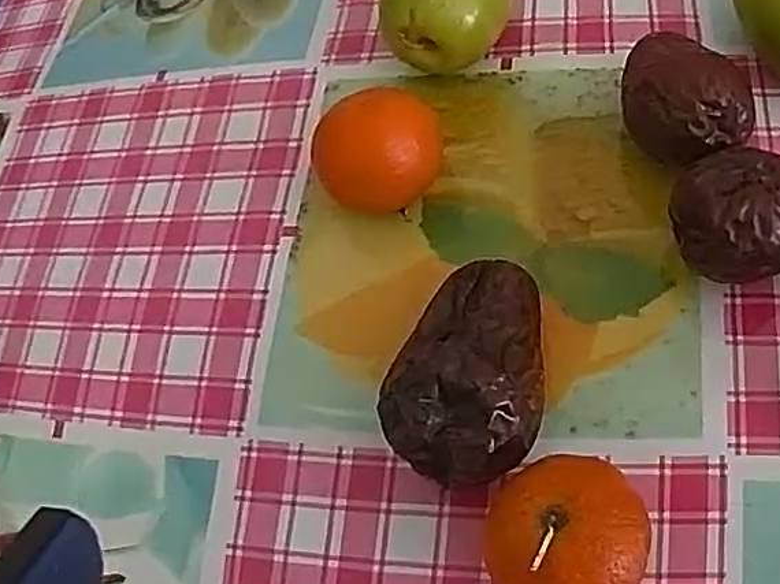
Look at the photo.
### If the small orange at pixel (378, 142) is your reference, is the dark brown fruit at pixel (463, 390) up or down in this image?
a. down
b. up
a.

### Is the small orange at pixel (378, 142) too wide for gripper fingers that max out at 5.9cm?
a. Yes
b. No
b.

### Would you say the dark brown fruit at pixel (463, 390) is narrower than 6cm?
a. Yes
b. No
a.

